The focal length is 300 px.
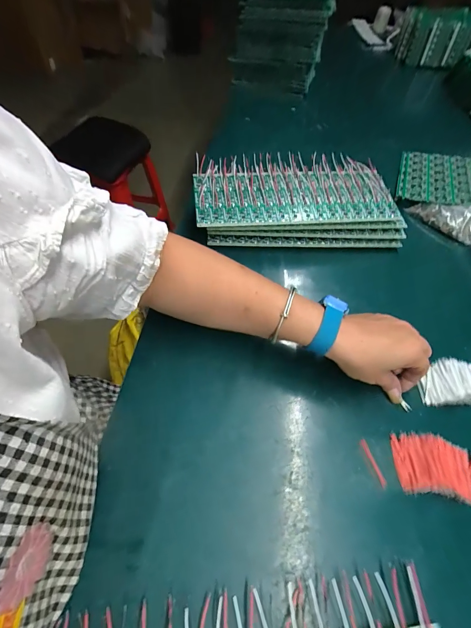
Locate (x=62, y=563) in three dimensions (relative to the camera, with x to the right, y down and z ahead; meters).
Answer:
(-0.119, 0.171, 0.205)

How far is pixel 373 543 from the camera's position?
0.262 metres

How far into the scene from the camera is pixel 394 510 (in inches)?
10.94

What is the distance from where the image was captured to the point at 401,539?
265mm

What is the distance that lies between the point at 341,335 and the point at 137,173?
129.8 centimetres

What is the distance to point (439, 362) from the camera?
1.167 ft

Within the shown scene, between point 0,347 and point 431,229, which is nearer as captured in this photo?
point 0,347

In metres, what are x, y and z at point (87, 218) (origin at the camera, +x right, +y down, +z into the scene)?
(-0.095, -0.061, 0.190)

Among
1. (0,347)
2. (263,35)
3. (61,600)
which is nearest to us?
(0,347)

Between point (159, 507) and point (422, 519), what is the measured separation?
24.3 cm

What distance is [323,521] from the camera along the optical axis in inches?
10.66

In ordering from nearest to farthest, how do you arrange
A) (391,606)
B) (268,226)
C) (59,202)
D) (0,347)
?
(0,347) < (59,202) < (391,606) < (268,226)

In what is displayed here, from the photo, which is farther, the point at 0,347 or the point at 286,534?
the point at 286,534

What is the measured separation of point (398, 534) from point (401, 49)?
1.516 meters

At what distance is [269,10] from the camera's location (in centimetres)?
85.8

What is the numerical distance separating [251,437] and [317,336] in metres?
0.126

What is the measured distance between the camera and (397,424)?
1.061ft

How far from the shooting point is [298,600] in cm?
23.8

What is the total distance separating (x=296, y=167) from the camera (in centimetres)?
50.0

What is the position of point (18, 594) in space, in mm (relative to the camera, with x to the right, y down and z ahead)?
(-123, 158, 168)

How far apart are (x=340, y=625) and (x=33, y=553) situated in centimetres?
22.8

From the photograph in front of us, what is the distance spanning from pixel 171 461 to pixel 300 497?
0.129 m

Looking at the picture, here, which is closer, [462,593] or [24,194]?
[24,194]
